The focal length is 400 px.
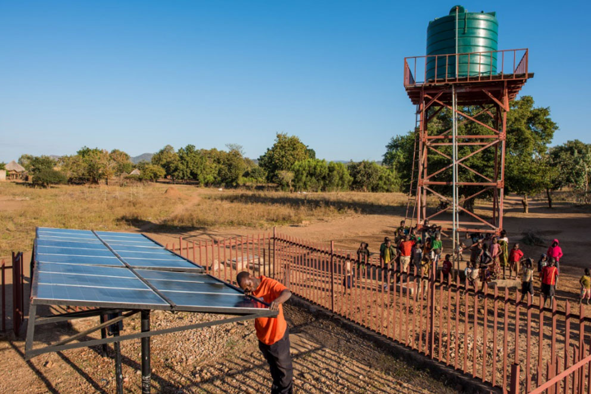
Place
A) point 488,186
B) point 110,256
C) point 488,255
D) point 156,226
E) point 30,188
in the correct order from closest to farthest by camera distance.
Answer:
point 110,256, point 488,255, point 488,186, point 156,226, point 30,188

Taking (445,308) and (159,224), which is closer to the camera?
(445,308)

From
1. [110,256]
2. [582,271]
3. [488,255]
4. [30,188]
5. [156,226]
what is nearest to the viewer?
[110,256]

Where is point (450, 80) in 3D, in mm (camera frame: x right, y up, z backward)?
(5383, 4061, -13875)

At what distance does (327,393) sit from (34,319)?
3764 millimetres

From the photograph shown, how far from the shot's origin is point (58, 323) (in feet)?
25.8

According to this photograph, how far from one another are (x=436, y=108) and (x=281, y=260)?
14.6 meters

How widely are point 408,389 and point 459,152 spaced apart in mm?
20885

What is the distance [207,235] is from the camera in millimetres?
19266

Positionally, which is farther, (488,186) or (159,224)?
(159,224)

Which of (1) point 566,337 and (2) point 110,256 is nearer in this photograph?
(1) point 566,337

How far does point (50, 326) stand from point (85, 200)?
27.4 m

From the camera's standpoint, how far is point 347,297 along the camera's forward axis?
28.2 ft

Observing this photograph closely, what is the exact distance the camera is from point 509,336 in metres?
7.18

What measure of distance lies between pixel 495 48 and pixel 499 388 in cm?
1261

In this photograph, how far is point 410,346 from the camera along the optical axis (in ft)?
21.5

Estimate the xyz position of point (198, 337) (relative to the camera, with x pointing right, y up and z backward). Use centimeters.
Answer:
(-179, -259, -736)

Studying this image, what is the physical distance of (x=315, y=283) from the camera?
913 cm

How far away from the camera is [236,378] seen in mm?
5883

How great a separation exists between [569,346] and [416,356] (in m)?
2.87

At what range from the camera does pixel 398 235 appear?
13.5 metres

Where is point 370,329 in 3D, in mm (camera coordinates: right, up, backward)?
(1352, -2397, -7234)

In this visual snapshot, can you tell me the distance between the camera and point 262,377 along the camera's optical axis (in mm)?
5902
